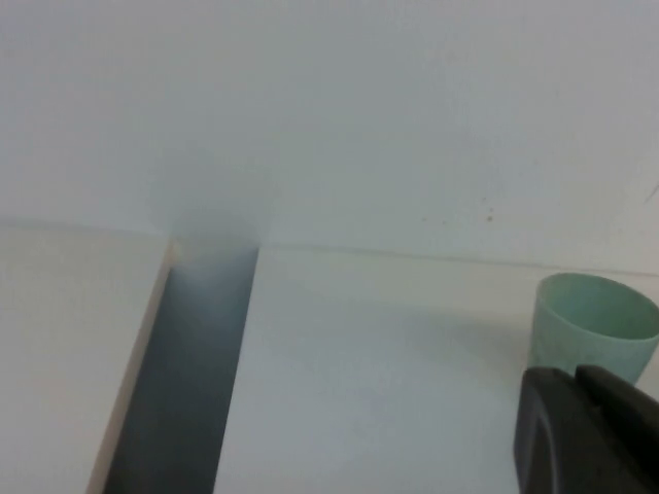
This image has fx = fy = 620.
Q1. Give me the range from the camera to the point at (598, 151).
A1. 579 millimeters

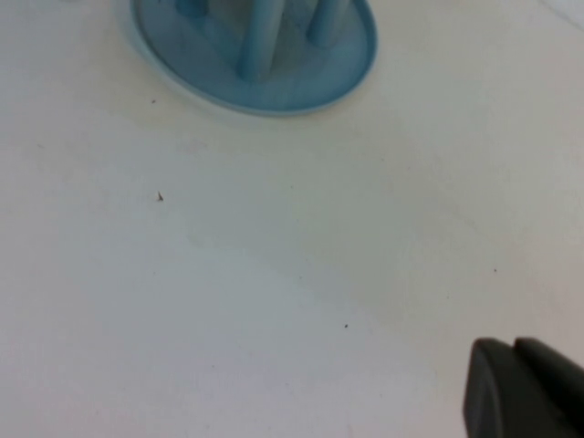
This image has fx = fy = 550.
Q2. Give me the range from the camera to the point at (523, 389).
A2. 92 millimeters

